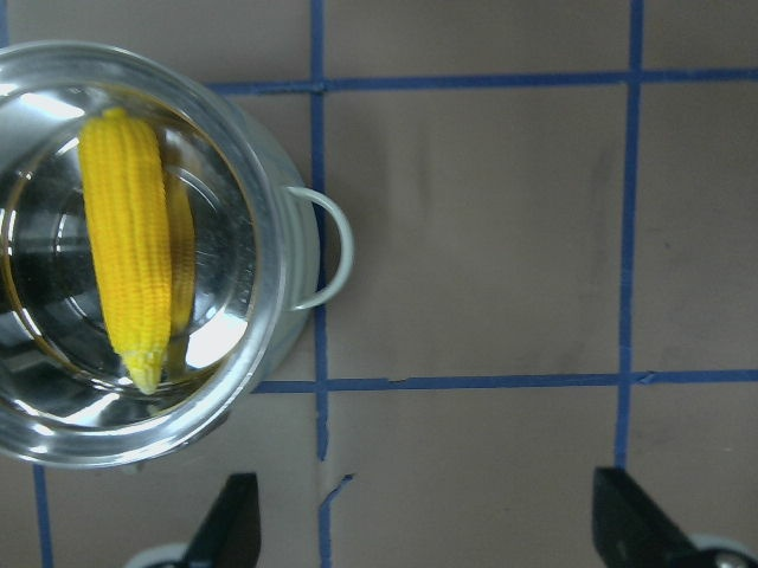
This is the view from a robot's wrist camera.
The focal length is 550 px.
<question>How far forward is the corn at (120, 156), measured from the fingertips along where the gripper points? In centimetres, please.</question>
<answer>19.2</answer>
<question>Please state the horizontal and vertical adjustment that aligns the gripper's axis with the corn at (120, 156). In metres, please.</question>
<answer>left 0.176 and up 0.119</answer>
